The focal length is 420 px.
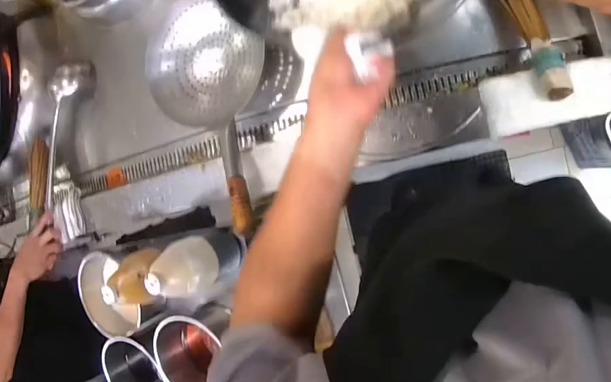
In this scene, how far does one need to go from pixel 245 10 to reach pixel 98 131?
56.0 cm

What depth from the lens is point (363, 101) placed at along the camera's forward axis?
1.316 feet

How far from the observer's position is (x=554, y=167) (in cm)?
124.1

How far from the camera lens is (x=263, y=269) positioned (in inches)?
16.15

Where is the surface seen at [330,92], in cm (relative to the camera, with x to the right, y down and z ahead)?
(2.3, -9.5, 39.7)

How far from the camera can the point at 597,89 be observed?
20.95 inches

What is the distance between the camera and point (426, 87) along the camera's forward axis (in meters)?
0.71

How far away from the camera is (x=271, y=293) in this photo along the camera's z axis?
40.0 centimetres

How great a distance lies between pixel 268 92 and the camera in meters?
0.80

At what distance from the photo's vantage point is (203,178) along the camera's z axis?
2.569 ft

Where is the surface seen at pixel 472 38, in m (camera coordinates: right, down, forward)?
(0.298, -0.281, 0.679)

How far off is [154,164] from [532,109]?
0.80 m

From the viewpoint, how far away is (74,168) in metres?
0.99

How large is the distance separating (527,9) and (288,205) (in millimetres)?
520

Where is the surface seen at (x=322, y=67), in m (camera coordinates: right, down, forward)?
(0.014, -0.122, 0.402)
